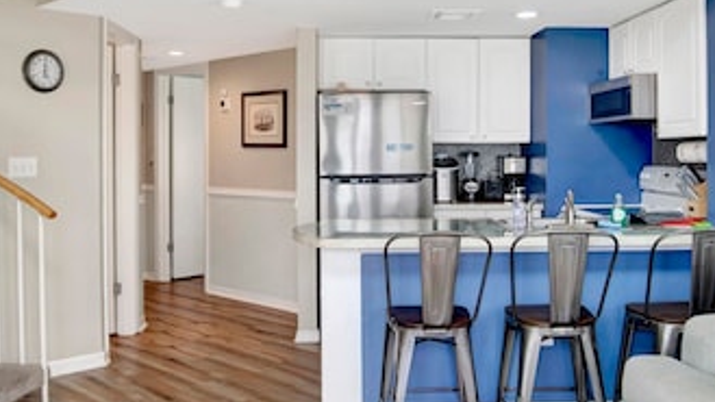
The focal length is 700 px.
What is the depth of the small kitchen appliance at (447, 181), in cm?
508.6
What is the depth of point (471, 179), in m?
5.355
